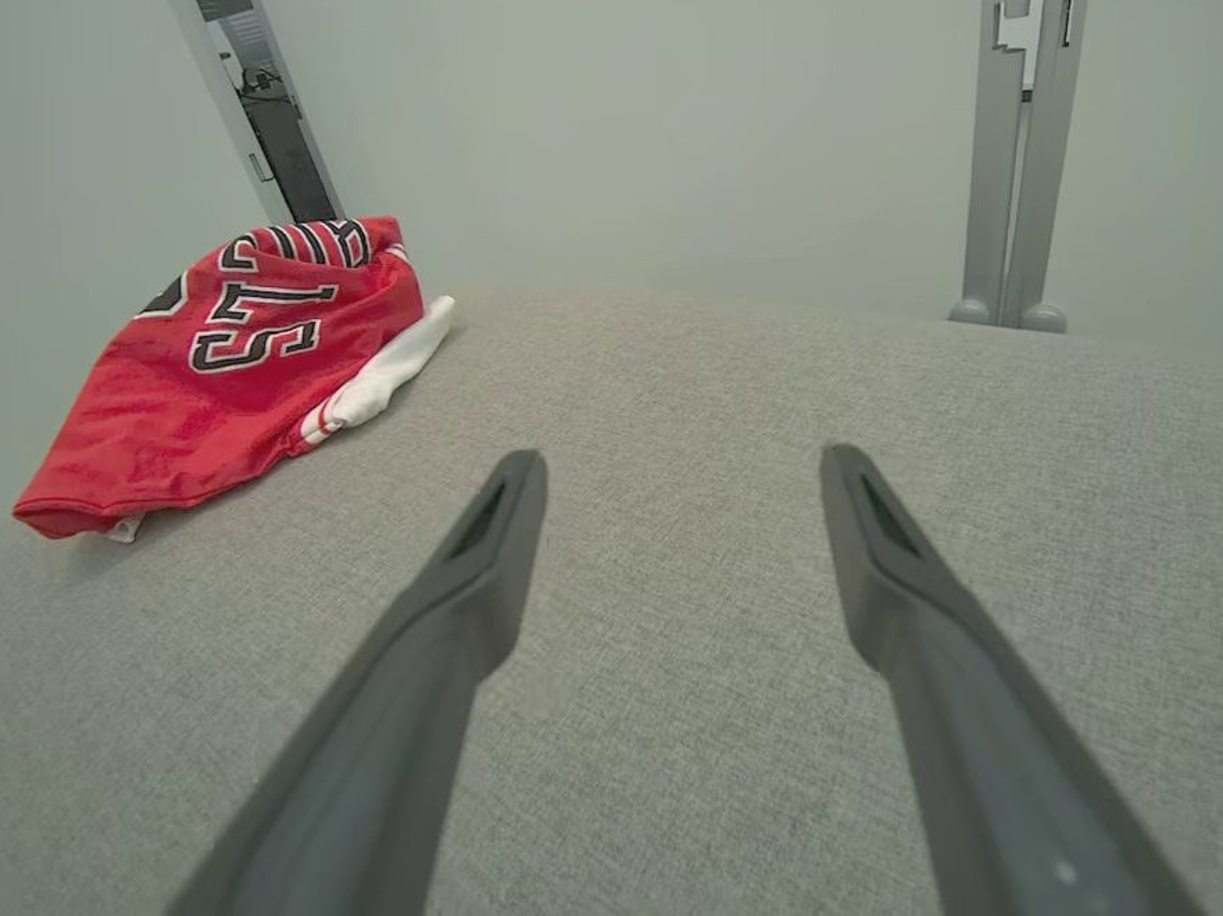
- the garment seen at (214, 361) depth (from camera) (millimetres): 370
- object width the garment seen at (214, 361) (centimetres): 11.4
